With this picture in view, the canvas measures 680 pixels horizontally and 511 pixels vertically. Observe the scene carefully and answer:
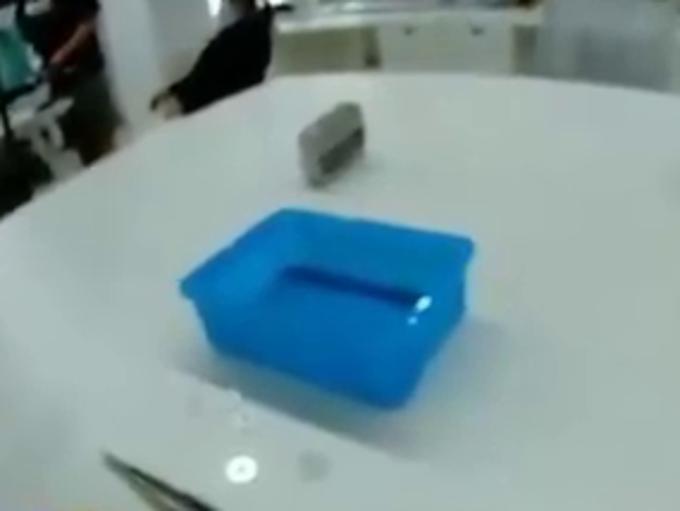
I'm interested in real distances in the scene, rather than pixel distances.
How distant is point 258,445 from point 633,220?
1.287ft

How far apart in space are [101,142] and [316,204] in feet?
7.60

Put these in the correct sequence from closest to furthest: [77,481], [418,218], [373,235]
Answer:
[77,481], [373,235], [418,218]

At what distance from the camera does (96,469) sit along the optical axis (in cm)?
27.3

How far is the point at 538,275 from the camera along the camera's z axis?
378 millimetres

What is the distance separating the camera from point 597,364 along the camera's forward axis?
28.8 cm

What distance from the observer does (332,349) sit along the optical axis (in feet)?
0.93

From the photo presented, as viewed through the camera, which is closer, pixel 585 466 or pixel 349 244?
pixel 585 466

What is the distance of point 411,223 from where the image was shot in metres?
0.48

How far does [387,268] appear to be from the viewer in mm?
373

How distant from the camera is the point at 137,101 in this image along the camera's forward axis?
3669 mm

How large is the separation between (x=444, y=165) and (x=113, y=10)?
12.419 feet

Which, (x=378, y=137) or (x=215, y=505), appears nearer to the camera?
(x=215, y=505)

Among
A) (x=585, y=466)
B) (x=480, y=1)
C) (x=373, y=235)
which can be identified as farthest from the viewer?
(x=480, y=1)

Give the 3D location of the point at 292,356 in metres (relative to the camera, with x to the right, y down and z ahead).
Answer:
(-0.030, 0.063, 0.310)

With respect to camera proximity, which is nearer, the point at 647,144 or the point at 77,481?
the point at 77,481

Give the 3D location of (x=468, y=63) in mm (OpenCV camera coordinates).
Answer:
(643, -1002, 2432)

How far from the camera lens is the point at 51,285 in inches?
19.14

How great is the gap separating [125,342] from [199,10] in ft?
12.89

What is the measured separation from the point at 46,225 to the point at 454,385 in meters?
0.62

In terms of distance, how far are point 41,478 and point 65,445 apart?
3.1 centimetres

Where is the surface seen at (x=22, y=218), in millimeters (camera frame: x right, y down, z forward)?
(-509, -63, 695)

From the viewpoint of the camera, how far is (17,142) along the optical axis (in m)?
1.60
